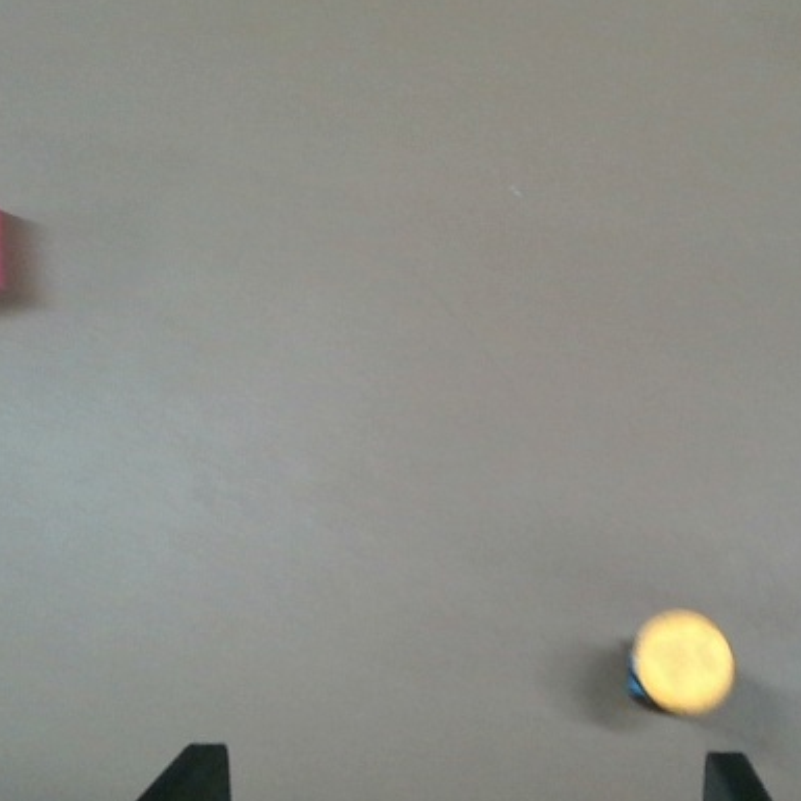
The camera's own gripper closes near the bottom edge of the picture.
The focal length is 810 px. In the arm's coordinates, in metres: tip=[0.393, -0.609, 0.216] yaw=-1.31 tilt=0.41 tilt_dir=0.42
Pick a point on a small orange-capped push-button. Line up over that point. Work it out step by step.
Small orange-capped push-button: pixel (683, 662)
Where the gripper would land: (534, 774)
Offset right in the image ≈ 0.061 m
Offset up in the image ≈ 0.040 m
Image right, in the arm's axes = (cos(yaw), sin(yaw)) = (cos(-1.31), sin(-1.31)) = (0.258, -0.966)
Image up, in the arm's axes = (-sin(yaw), cos(yaw)) = (0.966, 0.258)
Move = offset right × image right + offset up × image up = 0.061 × (0.258, -0.966) + 0.040 × (0.966, 0.258) = (0.054, -0.049) m
Target = tip + move = (0.393, -0.609) + (0.054, -0.049) = (0.447, -0.658) m
Distance to move = √(0.054² + (-0.049)²) = 0.073 m
Lined up before the move (within 0.02 m)? 0.073 ≥ 0.02, so no
